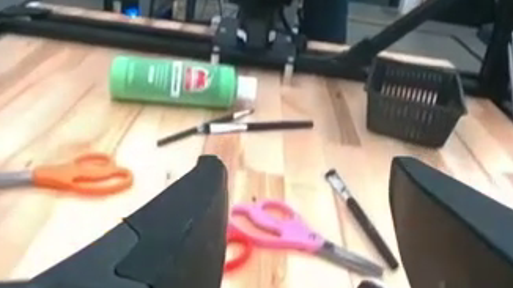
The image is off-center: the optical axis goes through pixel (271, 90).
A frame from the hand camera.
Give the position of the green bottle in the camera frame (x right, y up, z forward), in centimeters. (-11.3, 0.8, 55.9)
